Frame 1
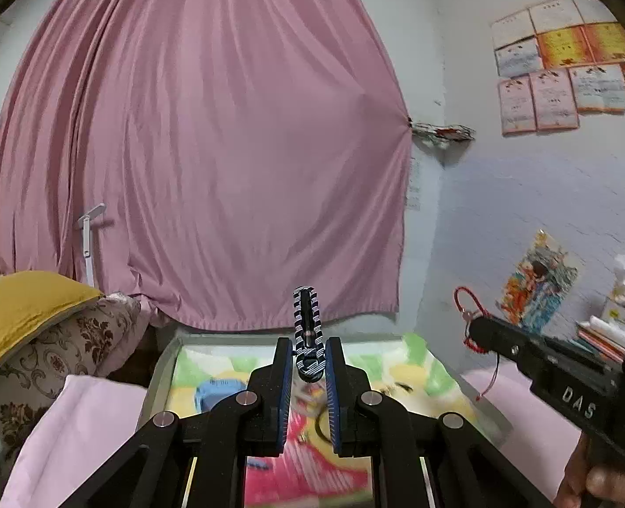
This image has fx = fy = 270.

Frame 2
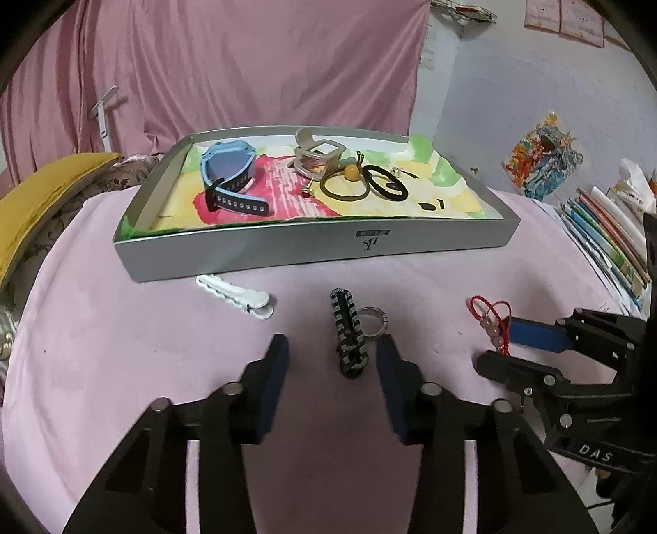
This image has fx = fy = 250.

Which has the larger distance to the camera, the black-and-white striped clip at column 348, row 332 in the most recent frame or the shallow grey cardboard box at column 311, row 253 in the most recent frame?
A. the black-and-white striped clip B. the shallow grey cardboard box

B

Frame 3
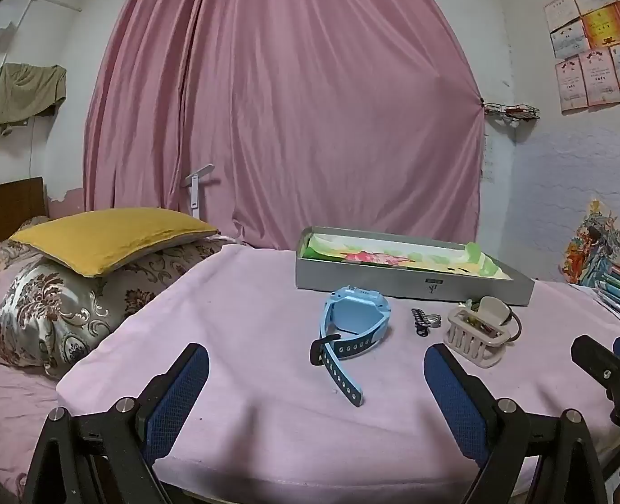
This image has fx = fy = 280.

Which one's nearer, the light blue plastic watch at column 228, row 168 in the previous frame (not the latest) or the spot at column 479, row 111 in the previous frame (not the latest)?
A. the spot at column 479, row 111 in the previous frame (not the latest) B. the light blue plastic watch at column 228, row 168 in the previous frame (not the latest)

B

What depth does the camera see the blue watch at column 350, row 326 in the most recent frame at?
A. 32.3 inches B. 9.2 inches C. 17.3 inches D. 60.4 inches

B

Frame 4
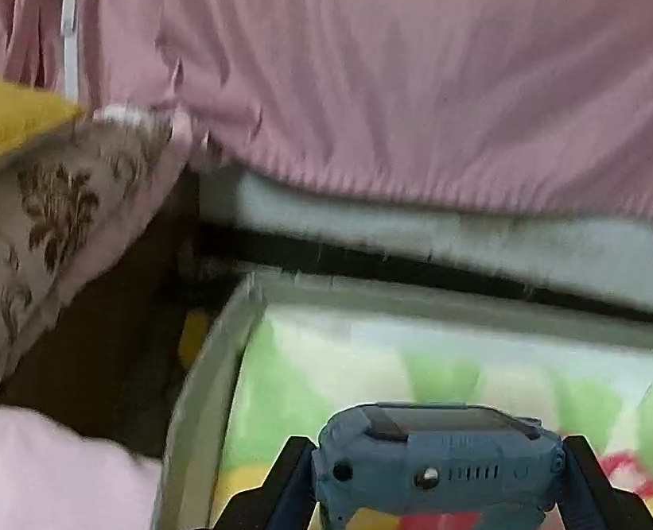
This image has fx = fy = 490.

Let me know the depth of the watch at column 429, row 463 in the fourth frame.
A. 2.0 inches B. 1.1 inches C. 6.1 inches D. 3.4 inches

D

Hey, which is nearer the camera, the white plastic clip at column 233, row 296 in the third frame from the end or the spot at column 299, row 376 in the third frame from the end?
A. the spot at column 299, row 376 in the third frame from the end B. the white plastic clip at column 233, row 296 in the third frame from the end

A

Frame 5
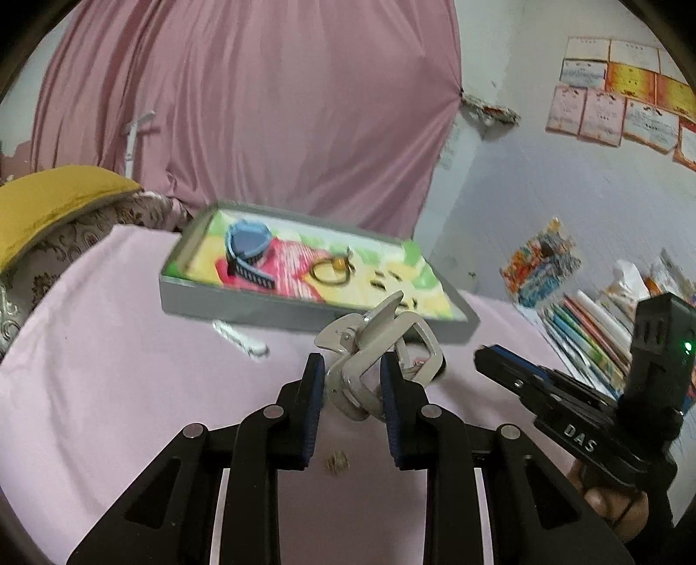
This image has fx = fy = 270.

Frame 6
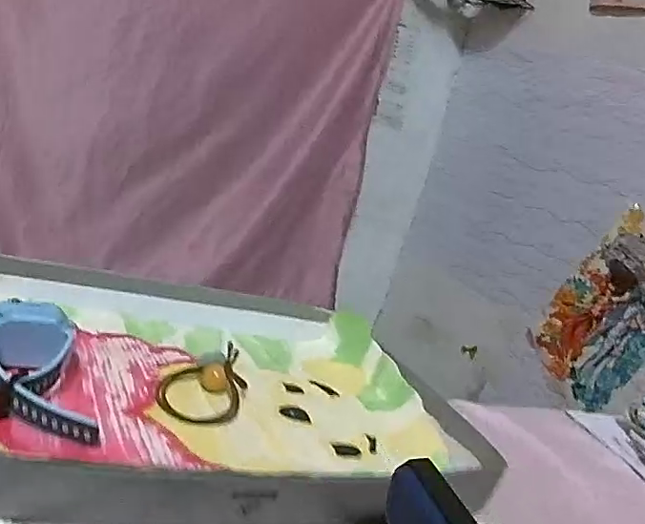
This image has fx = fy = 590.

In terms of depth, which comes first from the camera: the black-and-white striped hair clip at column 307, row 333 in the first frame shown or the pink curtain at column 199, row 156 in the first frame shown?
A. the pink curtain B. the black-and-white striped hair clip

B

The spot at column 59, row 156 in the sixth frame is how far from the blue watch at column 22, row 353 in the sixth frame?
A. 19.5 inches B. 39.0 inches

B

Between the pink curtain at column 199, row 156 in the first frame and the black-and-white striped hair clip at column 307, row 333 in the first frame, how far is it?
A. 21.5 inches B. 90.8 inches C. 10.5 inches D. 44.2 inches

D

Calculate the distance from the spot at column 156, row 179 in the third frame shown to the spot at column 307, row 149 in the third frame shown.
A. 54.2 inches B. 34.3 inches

B

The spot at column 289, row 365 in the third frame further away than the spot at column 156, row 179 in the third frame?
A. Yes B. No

B

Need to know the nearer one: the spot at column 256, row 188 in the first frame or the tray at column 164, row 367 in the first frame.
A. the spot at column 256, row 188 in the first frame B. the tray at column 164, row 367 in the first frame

B

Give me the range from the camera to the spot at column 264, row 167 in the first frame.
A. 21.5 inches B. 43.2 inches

B

